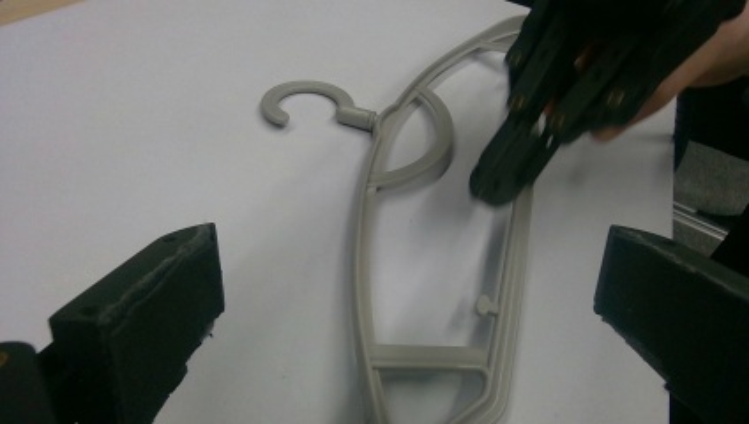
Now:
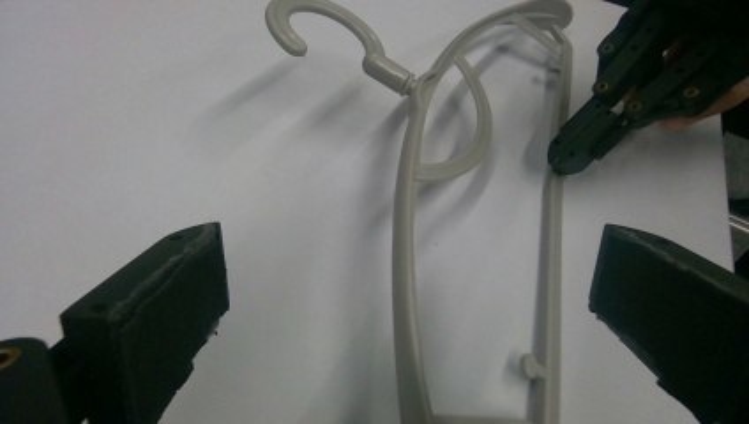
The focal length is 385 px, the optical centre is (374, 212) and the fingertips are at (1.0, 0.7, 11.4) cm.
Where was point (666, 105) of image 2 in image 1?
[591, 114]
